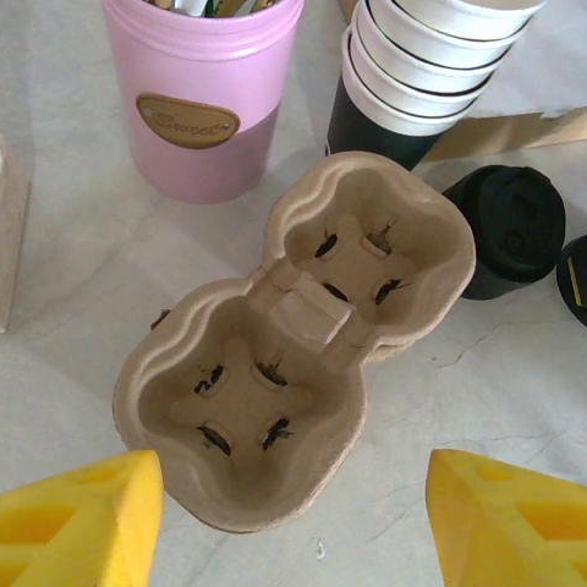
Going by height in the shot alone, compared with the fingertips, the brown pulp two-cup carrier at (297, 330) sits higher.
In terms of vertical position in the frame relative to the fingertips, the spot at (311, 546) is further down.
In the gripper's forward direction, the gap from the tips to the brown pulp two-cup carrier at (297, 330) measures 14.2 cm.
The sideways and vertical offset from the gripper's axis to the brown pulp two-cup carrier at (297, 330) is 0.3 cm right and 5.0 cm down.
